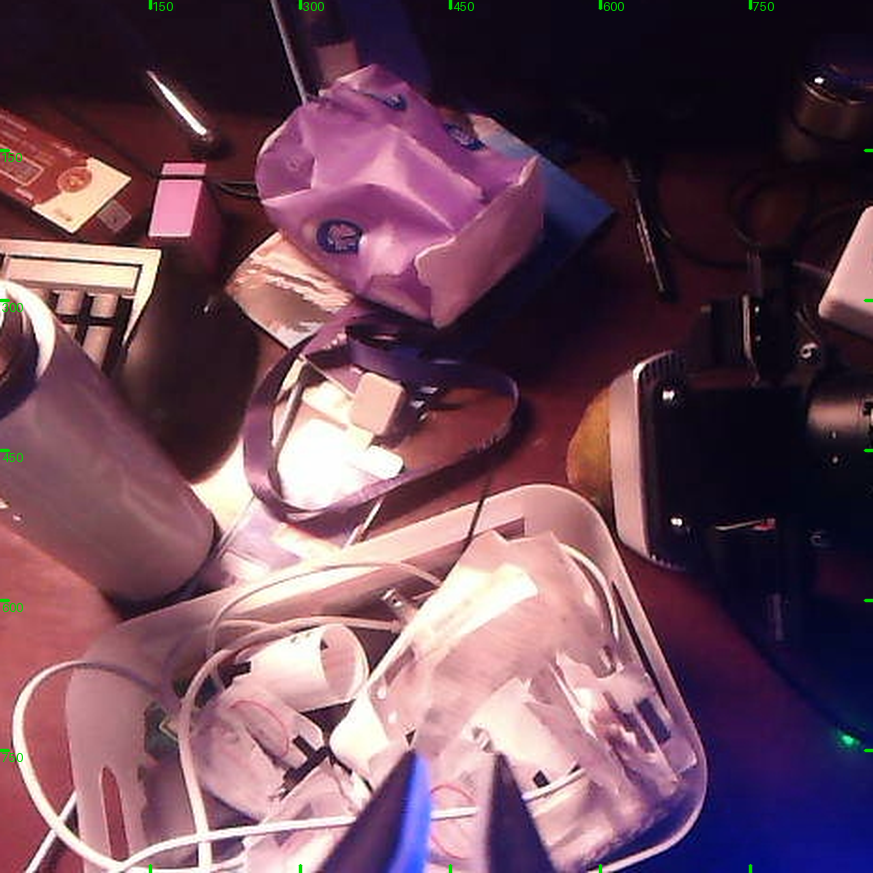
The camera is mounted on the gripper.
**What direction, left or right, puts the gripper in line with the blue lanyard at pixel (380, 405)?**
Left.

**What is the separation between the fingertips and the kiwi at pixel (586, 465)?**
About 12.6 inches.

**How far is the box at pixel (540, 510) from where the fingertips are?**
About 11.1 inches.

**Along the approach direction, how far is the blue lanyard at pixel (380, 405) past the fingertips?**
About 13.5 inches.

